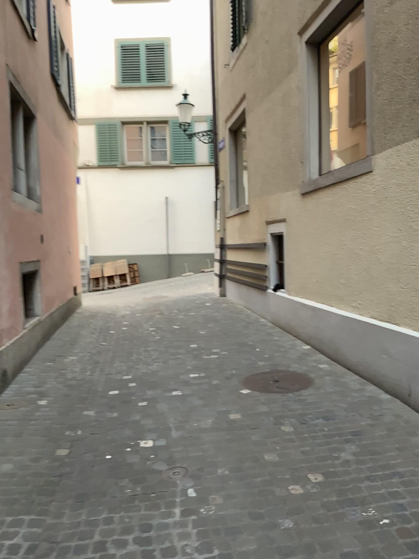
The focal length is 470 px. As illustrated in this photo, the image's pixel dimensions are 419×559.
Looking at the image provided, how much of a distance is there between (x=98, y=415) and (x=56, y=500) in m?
1.25

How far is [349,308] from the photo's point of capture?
488 cm

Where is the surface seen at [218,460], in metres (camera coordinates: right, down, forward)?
(0.05, 1.21, 3.09)

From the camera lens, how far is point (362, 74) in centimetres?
469

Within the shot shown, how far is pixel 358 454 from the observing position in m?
3.06

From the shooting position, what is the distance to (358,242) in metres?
4.61

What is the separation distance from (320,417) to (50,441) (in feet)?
6.77

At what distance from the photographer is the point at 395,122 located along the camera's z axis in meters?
3.95

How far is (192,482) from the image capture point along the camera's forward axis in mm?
2834

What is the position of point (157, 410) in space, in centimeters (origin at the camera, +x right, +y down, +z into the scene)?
(-46, 114, 402)

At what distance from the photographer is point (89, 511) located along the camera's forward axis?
259 cm

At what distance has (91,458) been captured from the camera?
319cm

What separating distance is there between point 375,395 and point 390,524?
1838 millimetres

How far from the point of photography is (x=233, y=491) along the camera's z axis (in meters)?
2.72

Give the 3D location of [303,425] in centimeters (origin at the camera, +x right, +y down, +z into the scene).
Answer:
(70, 112, 355)

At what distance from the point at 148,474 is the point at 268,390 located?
5.55ft
